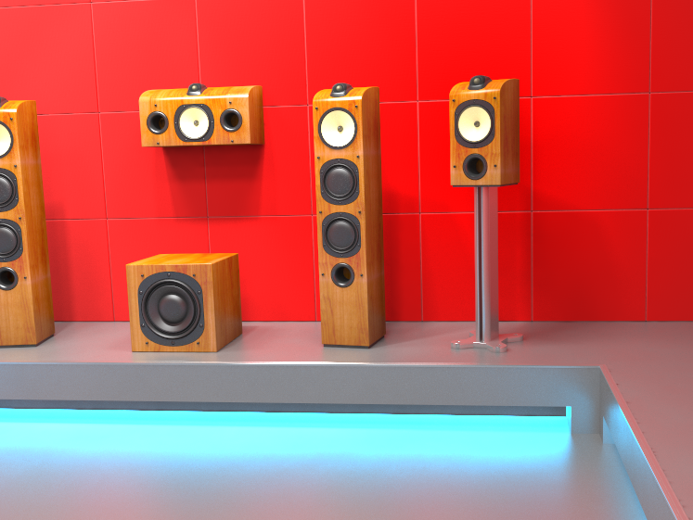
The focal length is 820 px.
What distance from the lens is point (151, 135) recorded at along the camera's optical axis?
144 inches

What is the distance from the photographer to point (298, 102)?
3.75 meters

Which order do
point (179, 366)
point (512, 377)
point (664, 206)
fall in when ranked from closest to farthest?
point (512, 377), point (179, 366), point (664, 206)

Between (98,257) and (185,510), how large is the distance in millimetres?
1899

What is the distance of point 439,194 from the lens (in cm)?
369

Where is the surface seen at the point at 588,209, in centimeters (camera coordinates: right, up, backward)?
(107, 22, -359)

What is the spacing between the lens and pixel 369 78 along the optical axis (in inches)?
145

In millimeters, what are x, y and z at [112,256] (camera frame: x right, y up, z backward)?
(-1120, 17, -4002)

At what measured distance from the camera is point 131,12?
3.83 meters

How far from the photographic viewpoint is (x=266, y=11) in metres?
3.72

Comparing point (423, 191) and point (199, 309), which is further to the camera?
point (423, 191)

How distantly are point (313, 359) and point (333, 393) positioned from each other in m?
0.16

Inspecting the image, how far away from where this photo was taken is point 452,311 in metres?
3.75

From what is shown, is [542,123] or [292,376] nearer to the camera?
[292,376]

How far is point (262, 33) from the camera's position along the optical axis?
147 inches

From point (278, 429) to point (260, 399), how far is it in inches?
5.3

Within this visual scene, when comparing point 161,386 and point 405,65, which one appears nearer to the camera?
point 161,386

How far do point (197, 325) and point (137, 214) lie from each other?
887mm

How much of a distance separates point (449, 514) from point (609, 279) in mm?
1692

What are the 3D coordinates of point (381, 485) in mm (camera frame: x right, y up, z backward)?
(110, -700, -2546)

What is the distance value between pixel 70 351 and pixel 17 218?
598mm

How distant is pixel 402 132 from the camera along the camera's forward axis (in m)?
3.69

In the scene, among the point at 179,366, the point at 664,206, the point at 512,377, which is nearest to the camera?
the point at 512,377
